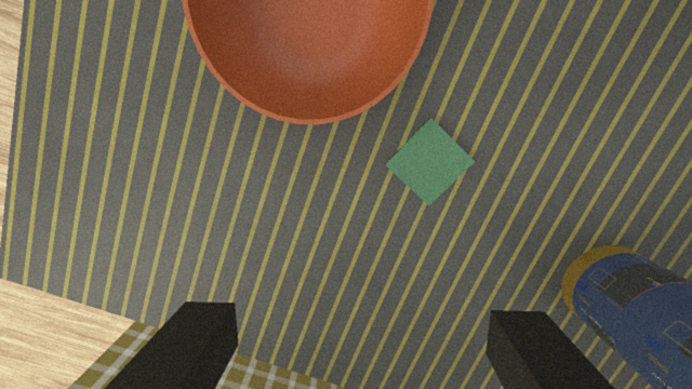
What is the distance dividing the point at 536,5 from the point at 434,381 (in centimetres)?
32.2

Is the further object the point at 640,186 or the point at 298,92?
the point at 640,186

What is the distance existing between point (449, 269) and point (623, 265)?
12.3 centimetres

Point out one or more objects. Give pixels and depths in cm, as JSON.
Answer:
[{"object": "tile", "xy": [429, 161], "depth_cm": 25.5}, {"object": "bowl", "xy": [308, 52], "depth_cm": 23.7}]

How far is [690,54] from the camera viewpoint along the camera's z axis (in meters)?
0.235

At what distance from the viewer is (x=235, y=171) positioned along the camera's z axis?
0.868 ft

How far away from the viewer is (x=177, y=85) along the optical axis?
249mm

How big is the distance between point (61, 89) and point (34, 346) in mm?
1460

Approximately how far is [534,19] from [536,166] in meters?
0.105

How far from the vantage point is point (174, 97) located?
0.251 meters

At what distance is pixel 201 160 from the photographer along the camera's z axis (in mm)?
263

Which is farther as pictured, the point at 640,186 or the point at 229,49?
the point at 640,186

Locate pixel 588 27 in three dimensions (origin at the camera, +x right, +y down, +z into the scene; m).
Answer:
(0.169, -0.117, 0.232)

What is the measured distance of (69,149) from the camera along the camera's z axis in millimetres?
263

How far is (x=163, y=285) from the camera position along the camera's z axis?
0.293 m

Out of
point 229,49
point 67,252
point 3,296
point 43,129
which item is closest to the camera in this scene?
point 229,49

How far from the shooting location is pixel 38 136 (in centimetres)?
26.1

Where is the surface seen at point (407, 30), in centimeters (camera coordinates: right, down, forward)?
(3.8, -10.2, 20.7)
